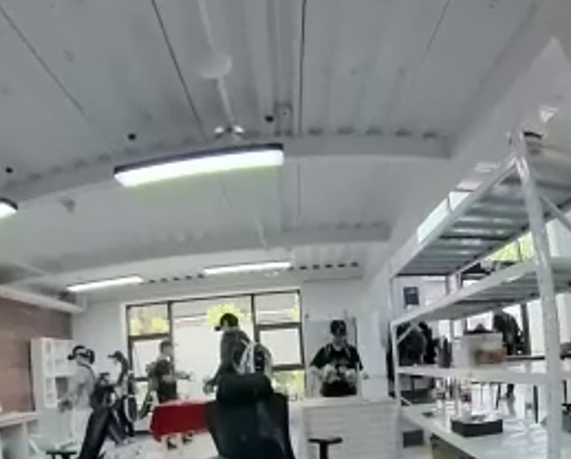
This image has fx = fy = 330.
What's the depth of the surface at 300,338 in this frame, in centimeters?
444.7 centimeters
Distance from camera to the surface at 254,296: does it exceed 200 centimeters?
Yes
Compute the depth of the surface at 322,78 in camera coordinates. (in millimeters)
2248 millimeters
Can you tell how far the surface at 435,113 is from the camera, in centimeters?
251.9 centimeters
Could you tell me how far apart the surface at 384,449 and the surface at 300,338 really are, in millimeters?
2265 millimeters
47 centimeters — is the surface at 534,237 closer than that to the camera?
No
